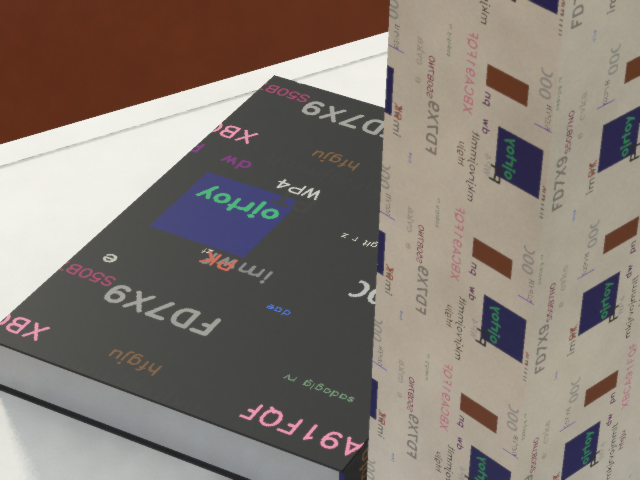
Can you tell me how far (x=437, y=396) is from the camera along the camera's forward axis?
1.945 feet

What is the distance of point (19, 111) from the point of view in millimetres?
1487

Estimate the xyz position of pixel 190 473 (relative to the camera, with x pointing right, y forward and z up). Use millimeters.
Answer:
(-42, 677, -76)

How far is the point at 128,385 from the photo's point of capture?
68.0 centimetres

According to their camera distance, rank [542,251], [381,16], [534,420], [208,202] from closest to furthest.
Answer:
[542,251]
[534,420]
[208,202]
[381,16]

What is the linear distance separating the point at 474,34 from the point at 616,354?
11.6 centimetres

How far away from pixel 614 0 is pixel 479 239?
7.8 centimetres

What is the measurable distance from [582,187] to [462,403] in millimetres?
82

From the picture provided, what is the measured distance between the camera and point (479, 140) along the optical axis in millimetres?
536

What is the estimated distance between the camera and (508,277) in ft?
1.801

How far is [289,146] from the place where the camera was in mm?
800

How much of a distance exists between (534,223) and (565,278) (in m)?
0.025

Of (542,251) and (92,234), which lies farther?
(92,234)

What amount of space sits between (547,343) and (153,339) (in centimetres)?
18.3

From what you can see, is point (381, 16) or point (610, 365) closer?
point (610, 365)

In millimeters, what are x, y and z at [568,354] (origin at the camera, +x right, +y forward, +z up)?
(68, 570, -31)

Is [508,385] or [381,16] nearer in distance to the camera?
[508,385]

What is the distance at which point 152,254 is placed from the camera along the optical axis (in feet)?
2.427

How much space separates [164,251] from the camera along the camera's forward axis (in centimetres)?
74.2

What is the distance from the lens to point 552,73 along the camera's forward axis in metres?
0.507

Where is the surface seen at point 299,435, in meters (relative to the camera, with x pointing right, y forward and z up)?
(-0.007, 0.661, -0.062)

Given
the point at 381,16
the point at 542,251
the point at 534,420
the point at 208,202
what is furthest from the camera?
the point at 381,16

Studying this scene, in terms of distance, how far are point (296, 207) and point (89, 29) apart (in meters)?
0.755
